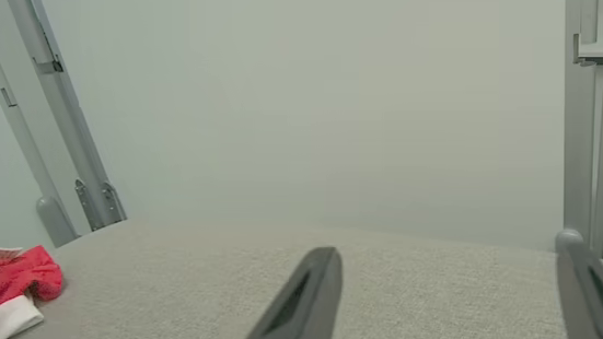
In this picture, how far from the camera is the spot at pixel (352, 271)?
~450 mm

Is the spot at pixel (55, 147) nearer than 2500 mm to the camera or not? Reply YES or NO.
YES

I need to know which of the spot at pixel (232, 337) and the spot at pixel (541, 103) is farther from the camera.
The spot at pixel (541, 103)

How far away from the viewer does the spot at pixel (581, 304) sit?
~84 mm

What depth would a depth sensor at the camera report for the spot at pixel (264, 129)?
~951 mm

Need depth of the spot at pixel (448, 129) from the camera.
~744 mm

